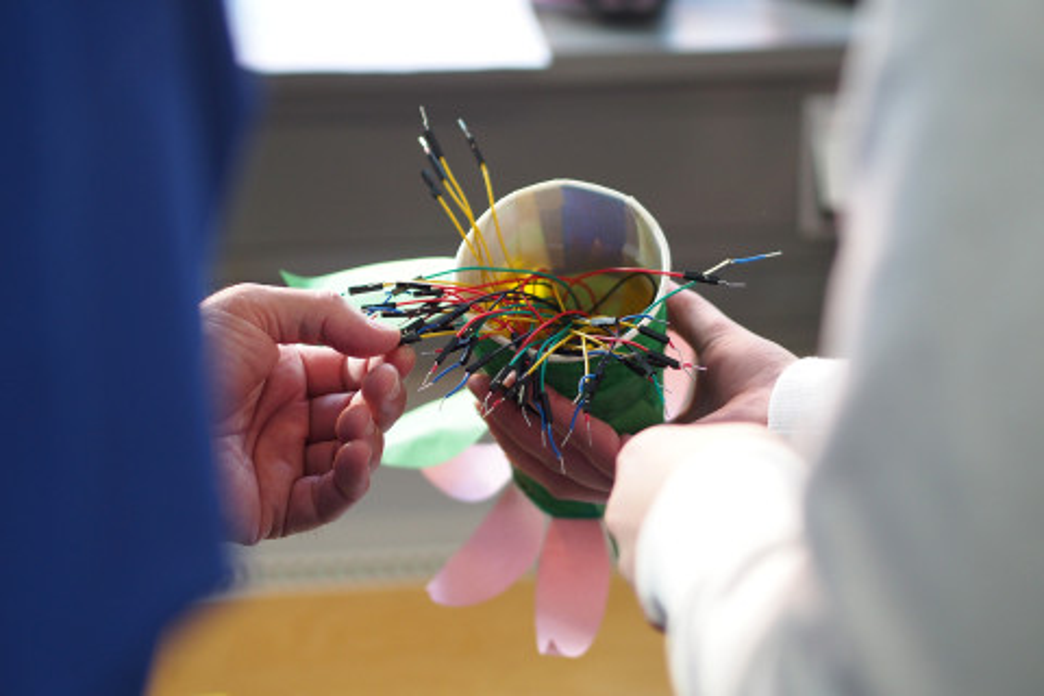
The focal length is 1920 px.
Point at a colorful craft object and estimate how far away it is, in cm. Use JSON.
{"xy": [529, 340], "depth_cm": 77.3}
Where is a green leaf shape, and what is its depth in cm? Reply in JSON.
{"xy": [370, 277], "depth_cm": 89.2}
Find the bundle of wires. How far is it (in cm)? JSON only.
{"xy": [531, 309], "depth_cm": 79.5}
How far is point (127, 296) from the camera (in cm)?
55.2
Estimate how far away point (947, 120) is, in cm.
51.5
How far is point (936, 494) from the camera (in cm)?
52.3
